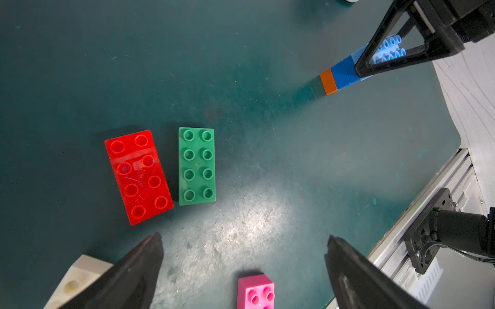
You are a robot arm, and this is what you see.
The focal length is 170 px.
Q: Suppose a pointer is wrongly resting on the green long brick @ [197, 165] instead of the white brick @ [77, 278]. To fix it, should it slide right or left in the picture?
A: Left
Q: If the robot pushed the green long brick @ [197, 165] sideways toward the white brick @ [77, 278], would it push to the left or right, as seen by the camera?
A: Left
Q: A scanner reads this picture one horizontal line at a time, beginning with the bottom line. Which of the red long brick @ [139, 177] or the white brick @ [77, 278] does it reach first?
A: The white brick
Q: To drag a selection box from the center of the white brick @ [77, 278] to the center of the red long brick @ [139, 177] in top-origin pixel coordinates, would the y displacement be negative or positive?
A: Negative
